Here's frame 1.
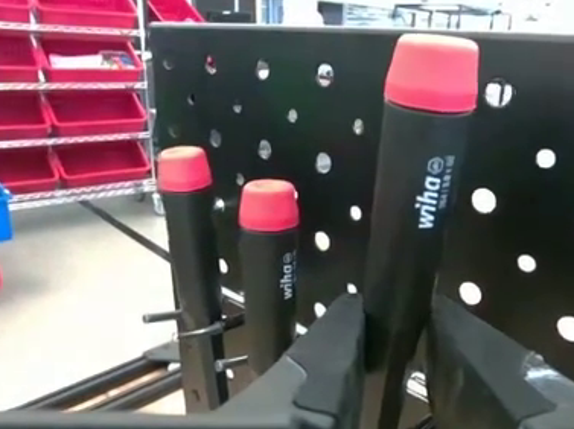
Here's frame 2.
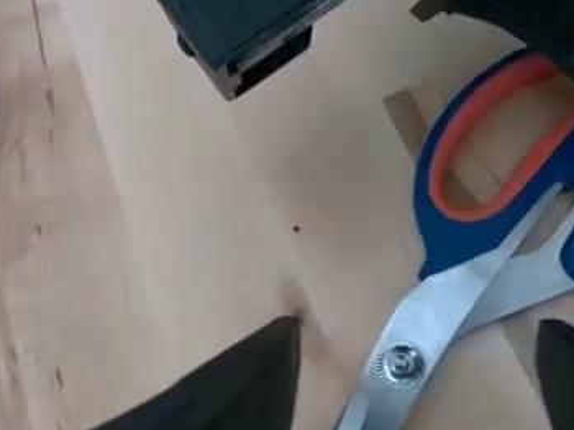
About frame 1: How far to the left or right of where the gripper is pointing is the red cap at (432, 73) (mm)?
Right: 3 millimetres.
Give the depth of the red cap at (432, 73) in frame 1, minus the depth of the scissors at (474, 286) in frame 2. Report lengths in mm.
-69 millimetres.
